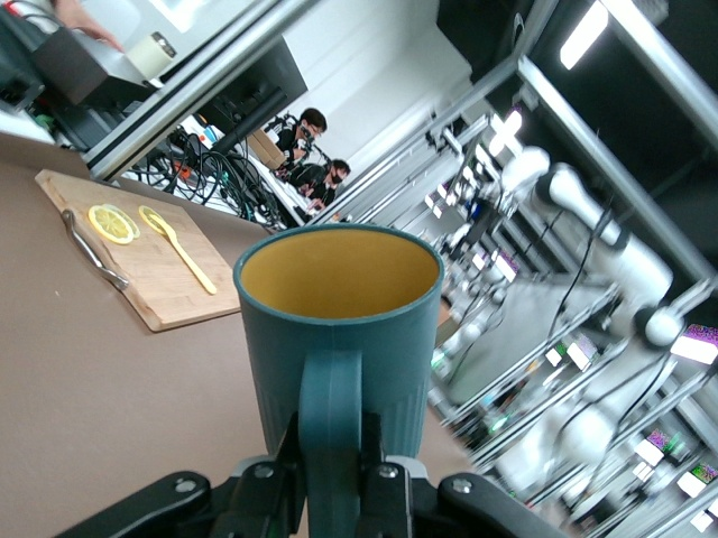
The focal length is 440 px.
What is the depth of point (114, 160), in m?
0.62
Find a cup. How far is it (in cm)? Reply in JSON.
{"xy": [340, 297], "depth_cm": 19.5}
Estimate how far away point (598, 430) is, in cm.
104.0
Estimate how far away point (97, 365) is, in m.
0.40
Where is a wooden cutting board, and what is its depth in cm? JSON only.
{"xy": [165, 294], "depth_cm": 55.7}
